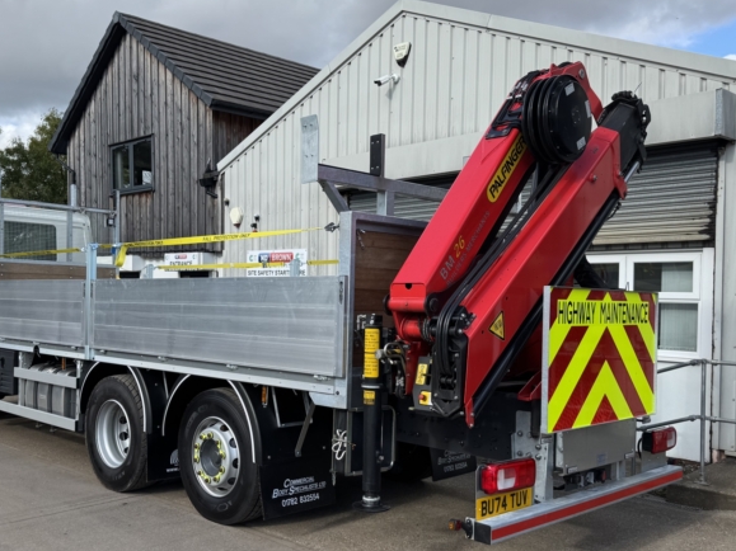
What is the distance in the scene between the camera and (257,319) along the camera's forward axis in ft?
18.1

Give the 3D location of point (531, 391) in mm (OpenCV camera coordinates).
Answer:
(940, 671, 4831)

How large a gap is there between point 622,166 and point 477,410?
2.14 metres

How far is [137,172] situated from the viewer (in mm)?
16889

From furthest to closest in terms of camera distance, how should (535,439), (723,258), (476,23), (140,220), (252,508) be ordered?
(140,220) > (476,23) > (723,258) > (252,508) > (535,439)

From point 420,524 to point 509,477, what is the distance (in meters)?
1.85

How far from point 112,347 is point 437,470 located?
115 inches

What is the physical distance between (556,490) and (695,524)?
1.98m

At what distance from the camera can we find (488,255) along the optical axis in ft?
16.1

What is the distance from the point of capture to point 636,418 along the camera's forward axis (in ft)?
17.9

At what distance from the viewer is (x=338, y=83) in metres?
11.7

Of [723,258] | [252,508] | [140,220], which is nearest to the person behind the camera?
[252,508]

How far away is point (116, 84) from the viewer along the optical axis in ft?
56.3

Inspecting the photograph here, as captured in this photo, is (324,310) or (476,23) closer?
(324,310)

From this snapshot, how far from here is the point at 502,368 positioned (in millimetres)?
4829

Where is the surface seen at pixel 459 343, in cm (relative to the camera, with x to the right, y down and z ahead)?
(49, 37, 453)

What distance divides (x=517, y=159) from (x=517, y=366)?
136 cm

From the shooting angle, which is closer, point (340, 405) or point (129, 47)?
point (340, 405)

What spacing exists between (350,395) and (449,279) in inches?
36.8

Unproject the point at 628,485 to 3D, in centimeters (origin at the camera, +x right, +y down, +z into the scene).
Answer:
(161, 131, 523)

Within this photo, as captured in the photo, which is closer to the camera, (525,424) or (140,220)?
(525,424)

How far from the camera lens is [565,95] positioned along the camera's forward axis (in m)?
5.01

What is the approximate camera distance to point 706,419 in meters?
7.15
